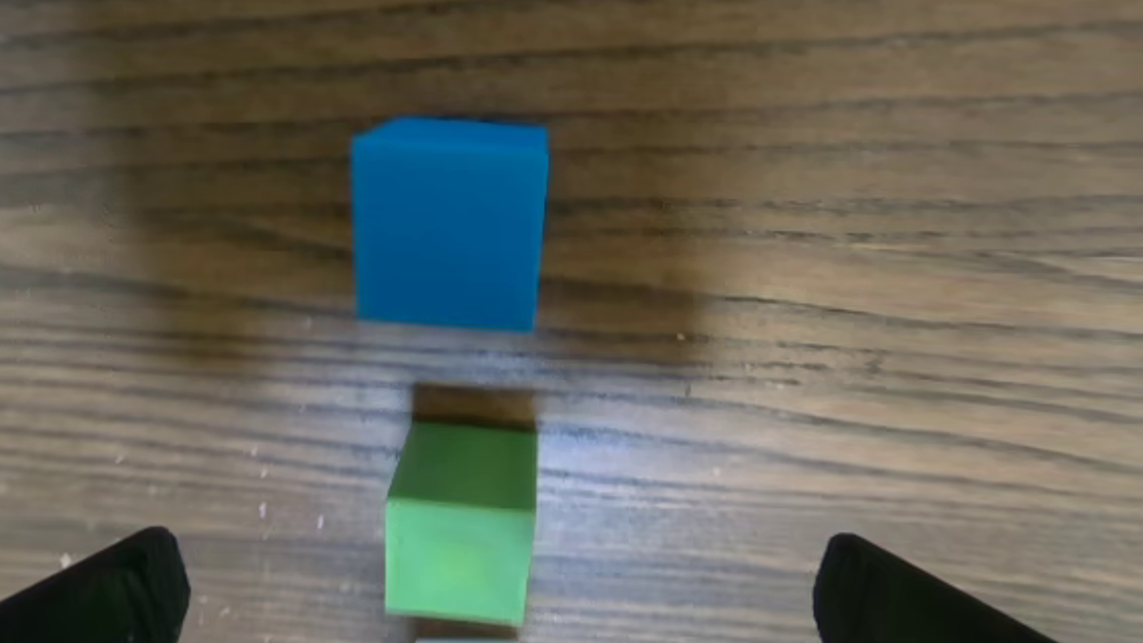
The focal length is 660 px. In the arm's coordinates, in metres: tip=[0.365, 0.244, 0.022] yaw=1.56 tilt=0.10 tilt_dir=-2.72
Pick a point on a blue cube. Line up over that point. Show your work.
Blue cube: at (450, 220)
Spot straight below the gripper: (503, 509)
Error right in the image: about -0.008 m
Error up in the image: about 0.049 m
Image right, in the arm's axes = (cos(yaw), sin(yaw)) = (cos(1.56), sin(1.56)) = (0.011, 1.000)
Image up, in the arm's axes = (-sin(yaw), cos(yaw)) = (-1.000, 0.011)
Move = error right * image right + error up * image up = -0.008 * (0.011, 1.000) + 0.049 * (-1.000, 0.011) = (-0.049, -0.007) m
Target = tip + move = (0.365, 0.244) + (-0.049, -0.007) = (0.316, 0.237) m
Distance to move = sqrt((-0.049)^2 + (-0.007)^2) = 0.049 m
Lined up to begin with (within 0.02 m)? 0.049 >= 0.02, so no
